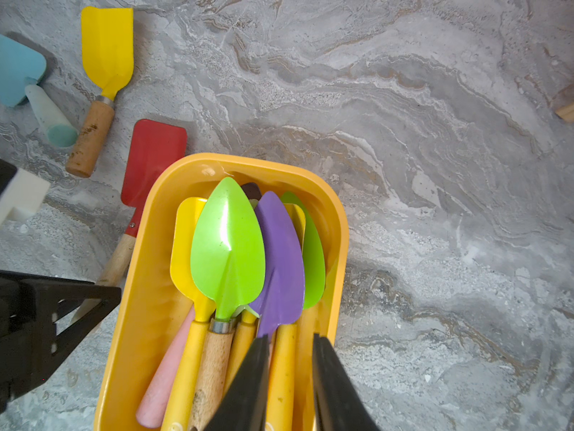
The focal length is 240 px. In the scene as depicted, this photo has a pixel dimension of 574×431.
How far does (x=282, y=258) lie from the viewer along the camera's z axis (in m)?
0.19

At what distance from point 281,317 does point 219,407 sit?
0.452 ft

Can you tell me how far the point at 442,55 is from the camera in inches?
9.74

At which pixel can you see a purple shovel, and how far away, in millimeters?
(283, 261), 192 millimeters

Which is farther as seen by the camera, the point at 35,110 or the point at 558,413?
the point at 35,110

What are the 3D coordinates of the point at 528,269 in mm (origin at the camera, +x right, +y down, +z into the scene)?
(222, 46, 216)

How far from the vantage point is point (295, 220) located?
0.666ft

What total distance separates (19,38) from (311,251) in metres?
0.47

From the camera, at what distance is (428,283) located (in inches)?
8.88

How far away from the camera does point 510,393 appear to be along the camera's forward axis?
20.7 cm

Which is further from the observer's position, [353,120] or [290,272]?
[353,120]

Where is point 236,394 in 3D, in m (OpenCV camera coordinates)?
(-0.014, 0.045, 0.066)

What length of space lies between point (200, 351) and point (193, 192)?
12.8cm

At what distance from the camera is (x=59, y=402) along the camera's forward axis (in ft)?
0.86

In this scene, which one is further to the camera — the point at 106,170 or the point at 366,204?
the point at 106,170

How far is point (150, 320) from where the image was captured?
214 millimetres

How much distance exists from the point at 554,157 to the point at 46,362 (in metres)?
0.43

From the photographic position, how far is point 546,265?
0.702 ft

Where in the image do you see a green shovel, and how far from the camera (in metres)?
[226,245], 0.193 metres
